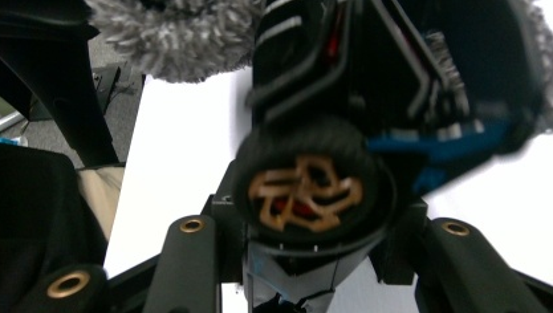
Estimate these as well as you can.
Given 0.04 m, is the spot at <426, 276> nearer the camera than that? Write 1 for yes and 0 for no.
0

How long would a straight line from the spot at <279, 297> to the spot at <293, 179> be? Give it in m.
0.045 m

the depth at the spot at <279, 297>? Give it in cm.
8.6 cm

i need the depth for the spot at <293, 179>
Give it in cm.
6.2 cm

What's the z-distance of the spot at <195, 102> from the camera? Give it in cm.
24.0 cm

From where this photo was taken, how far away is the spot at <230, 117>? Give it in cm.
22.9 cm

